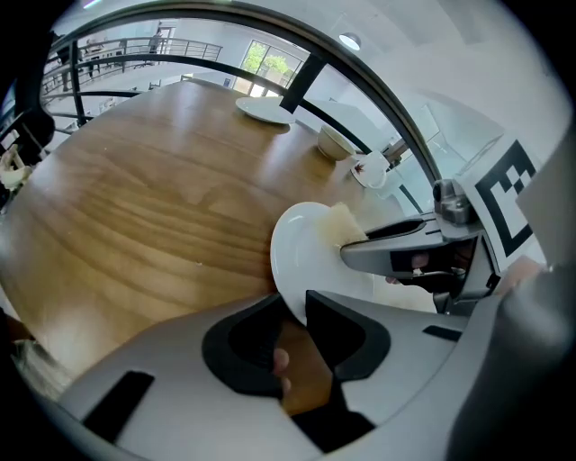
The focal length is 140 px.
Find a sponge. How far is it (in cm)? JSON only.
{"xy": [338, 228], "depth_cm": 15.3}
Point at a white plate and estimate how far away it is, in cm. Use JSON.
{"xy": [302, 261], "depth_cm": 13.5}
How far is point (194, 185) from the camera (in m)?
0.115
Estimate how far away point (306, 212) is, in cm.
16.2
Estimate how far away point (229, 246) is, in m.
0.110
